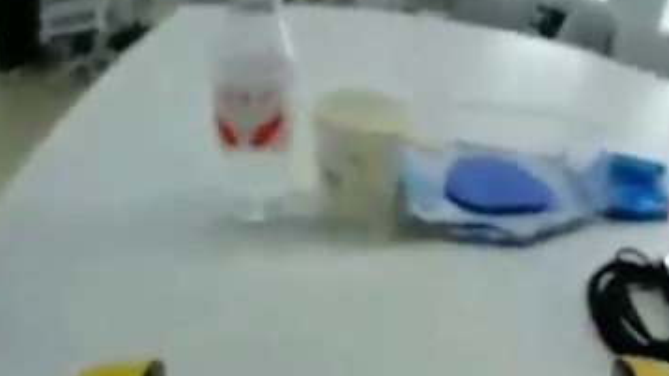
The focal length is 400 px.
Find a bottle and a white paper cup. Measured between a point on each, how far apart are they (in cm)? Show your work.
Bottle: at (253, 53), depth: about 20.5 cm
White paper cup: at (361, 126), depth: about 24.9 cm
Gap in the image plane: about 6.9 cm
Depth gap = 24.9 - 20.5 = 4.4 cm
Distance = sqrt(gap in the image plane^2 + depth gap^2) = sqrt(6.9^2 + 4.4^2) = 8.2 cm
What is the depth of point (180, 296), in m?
0.215
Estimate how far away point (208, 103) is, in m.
0.417
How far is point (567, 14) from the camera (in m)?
2.097
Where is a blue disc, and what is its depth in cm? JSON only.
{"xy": [486, 184], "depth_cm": 34.5}
